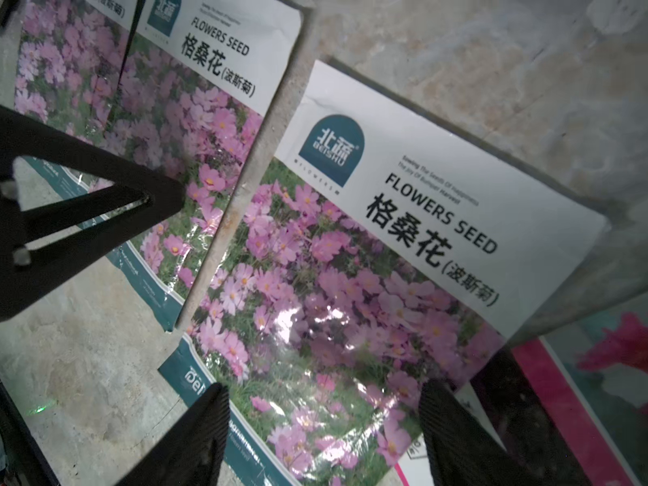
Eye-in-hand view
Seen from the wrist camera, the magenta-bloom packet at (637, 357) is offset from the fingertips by 92 mm to the right.
